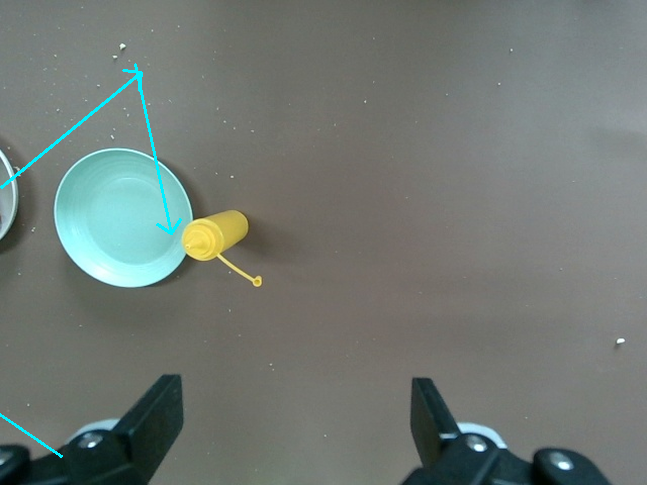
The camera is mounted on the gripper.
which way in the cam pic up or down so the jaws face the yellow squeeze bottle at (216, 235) Up.
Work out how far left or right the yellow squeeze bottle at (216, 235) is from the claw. Left: 10.7 centimetres.
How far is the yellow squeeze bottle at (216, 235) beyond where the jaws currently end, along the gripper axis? Roughly 27.6 centimetres.
